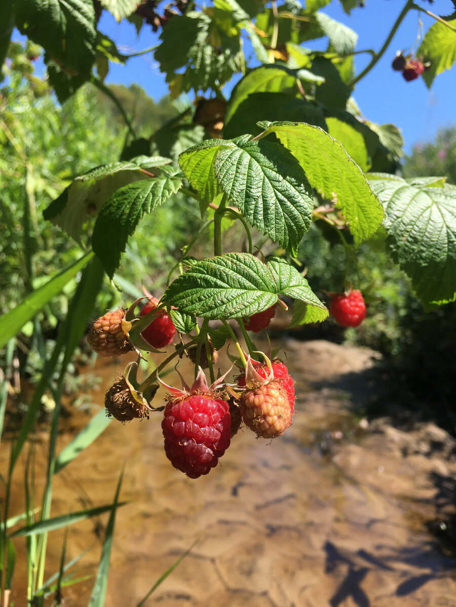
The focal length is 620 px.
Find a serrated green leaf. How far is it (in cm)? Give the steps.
Pixel: (236, 287)
Endpoints: (164, 292), (306, 282)
Apparent span = √((306 - 164)² + (292 - 282)²) = 142 px
Physical span ≈ 3.3 cm
Depth = focal length · physical span / apparent span = 620 · 3.3 / 142 = 14.4 cm
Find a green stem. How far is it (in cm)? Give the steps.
Pixel: (115, 101)
Endpoints: (94, 76), (136, 137)
Apparent span = √((136 - 94)² + (137 - 76)²) = 74 px
Physical span ≈ 3.3 cm
Depth = focal length · physical span / apparent span = 620 · 3.3 / 74 = 27.6 cm
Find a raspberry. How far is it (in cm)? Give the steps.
Pixel: (195, 426)
Endpoints: (193, 477), (199, 367)
Apparent span = √((199 - 193)² + (477 - 367)²) = 110 px
Physical span ≈ 2.9 cm
Depth = focal length · physical span / apparent span = 620 · 2.9 / 110 = 16.3 cm
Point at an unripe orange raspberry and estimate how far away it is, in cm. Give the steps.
Pixel: (266, 409)
Endpoints: (261, 385), (272, 437)
Apparent span = √((272 - 261)² + (437 - 385)²) = 53 px
Physical span ≈ 1.4 cm
Depth = focal length · physical span / apparent span = 620 · 1.4 / 53 = 16.4 cm
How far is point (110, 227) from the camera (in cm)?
17.1
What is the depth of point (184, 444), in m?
0.162
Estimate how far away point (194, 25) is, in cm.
26.0
